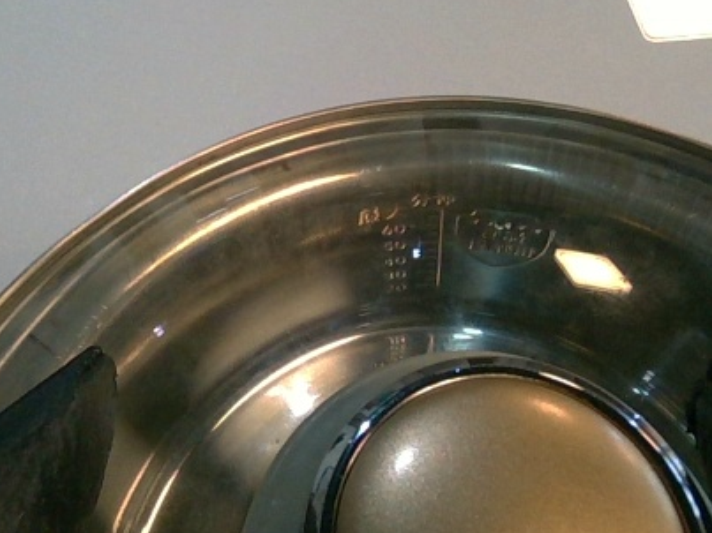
- distance from camera to the lid at (481, 191): 0.20 meters
- distance from the lid at (481, 191) to the spot at (133, 145): 0.26 meters
- depth to the spot at (548, 112): 0.20 meters
- distance camera to the spot at (500, 246): 0.20 meters
